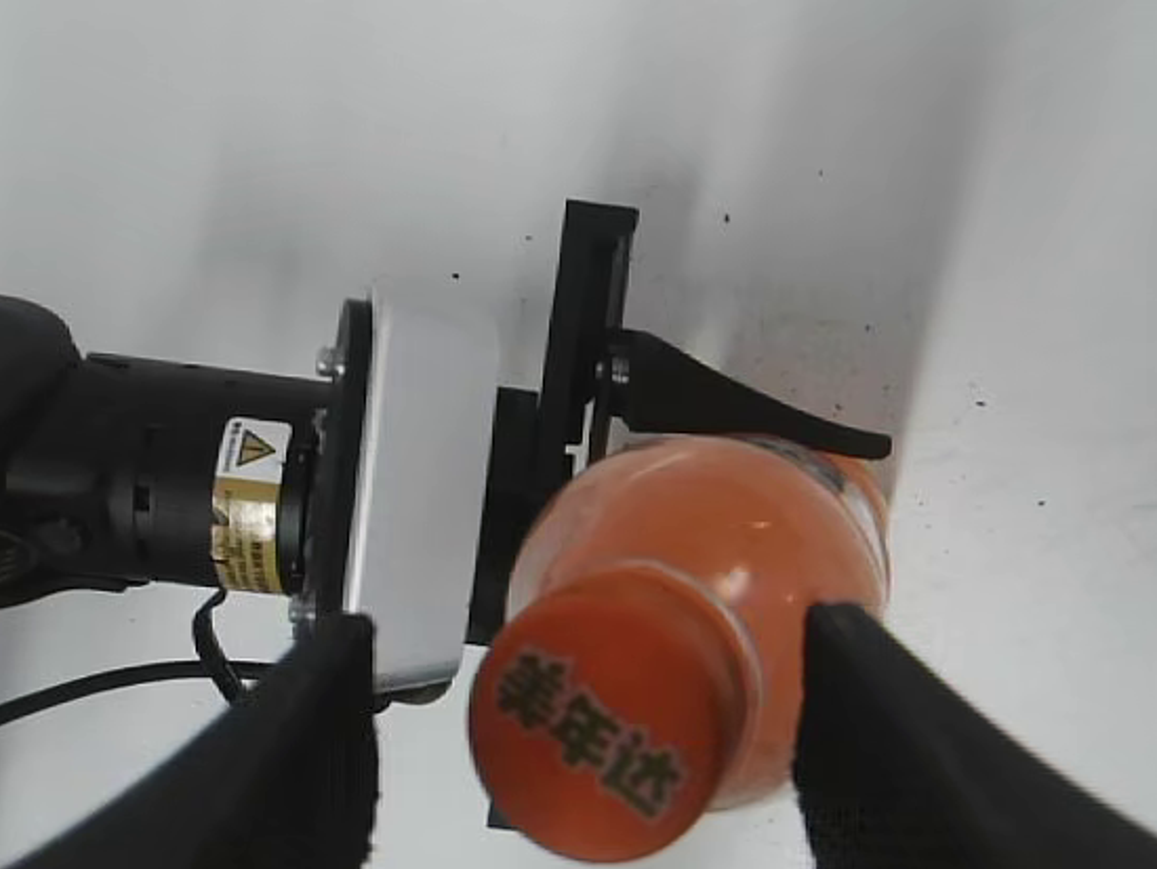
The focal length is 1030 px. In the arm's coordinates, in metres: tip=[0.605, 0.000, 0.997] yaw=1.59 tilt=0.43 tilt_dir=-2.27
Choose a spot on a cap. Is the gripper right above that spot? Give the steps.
Cap: at (609, 720)
Where the gripper would land: (590, 683)
Gap right in the picture ≈ 0.007 m
Gap up in the picture ≈ 0.003 m
Picture right, in the arm's axes = (cos(yaw), sin(yaw)) = (cos(1.59), sin(1.59)) = (-0.019, 1.000)
Picture up, in the arm's axes = (-sin(yaw), cos(yaw)) = (-1.000, -0.019)
Move = gap right × picture right + gap up × picture up = 0.007 × (-0.019, 1.000) + 0.003 × (-1.000, -0.019) = (-0.003, 0.007) m
Goal = tip + move = (0.605, 0.000) + (-0.003, 0.007) = (0.602, 0.007) m
Distance to move = √((-0.003)² + 0.007²) = 0.008 m
Lined up (within 0.02 m)? 0.008 < 0.02, so yes
